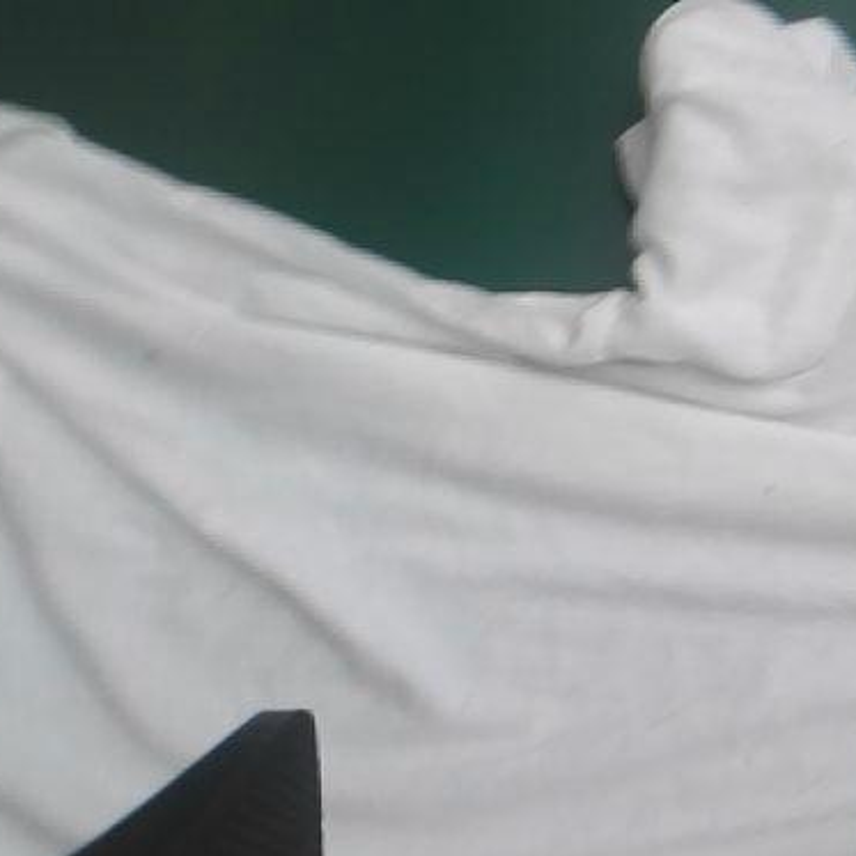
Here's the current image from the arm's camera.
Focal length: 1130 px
Is my end effector aligned on the white cloth seen at [602, 572] inside 4.1 cm? Answer yes or no. No
how far away is the white cloth seen at [602, 572] from the camera in this shot
Report lengths in cm. Round it. Number only. 37
